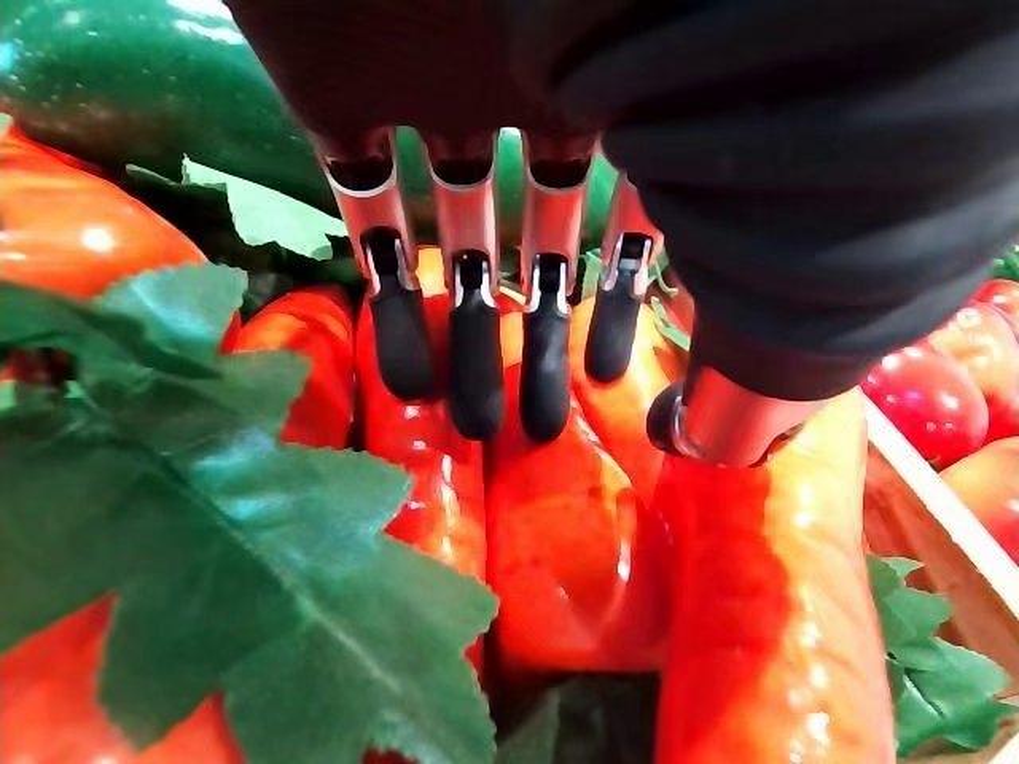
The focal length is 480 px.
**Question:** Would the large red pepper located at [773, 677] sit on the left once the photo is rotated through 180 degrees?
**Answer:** yes

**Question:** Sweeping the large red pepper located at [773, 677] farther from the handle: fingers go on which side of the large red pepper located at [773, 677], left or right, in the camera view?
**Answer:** left

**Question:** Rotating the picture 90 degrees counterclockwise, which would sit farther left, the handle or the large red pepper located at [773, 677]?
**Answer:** the handle

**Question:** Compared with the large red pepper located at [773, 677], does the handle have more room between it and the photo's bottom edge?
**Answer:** yes

